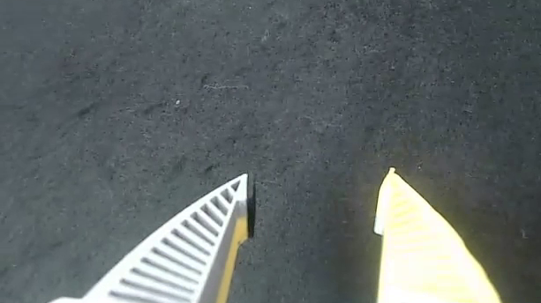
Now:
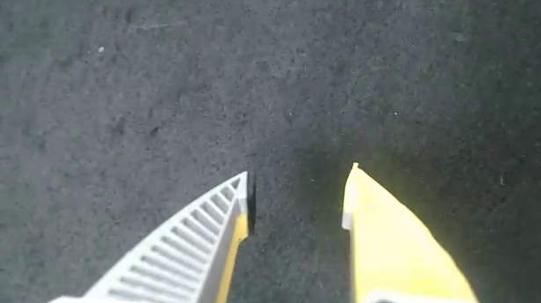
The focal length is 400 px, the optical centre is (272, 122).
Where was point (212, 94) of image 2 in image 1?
[262, 142]
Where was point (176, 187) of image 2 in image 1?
hidden
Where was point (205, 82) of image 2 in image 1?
[257, 131]
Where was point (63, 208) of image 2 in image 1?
[116, 233]
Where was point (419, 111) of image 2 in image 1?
[440, 166]
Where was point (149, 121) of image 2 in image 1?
[206, 161]
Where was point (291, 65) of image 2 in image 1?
[330, 123]
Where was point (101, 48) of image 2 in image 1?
[178, 102]
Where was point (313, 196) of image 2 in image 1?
[346, 238]
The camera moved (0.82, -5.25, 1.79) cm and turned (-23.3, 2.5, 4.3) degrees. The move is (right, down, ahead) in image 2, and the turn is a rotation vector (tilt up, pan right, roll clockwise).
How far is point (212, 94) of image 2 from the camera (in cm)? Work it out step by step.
Same point in image 1: (262, 142)
Lens distortion: small
Corrected for the turn = (262, 142) rotated by (23.3, -2.5, -4.3) degrees = (238, -26)
Disparity in y = -26 - 94 = -120 px
Pixels from centre = -26 - 122 = -148 px
Depth = (focal length * move down - pixels from centre * move ahead) / disparity = (400 * (-5.25) - (-148) * 1.79) / (-120) = (-2100 - (-264.92)) / (-120) = -1835.08 / (-120) = 15.3 cm
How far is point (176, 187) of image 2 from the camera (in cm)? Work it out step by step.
Same point in image 1: hidden, so can't triangulate
Depth by eye ≈ 15.5 cm
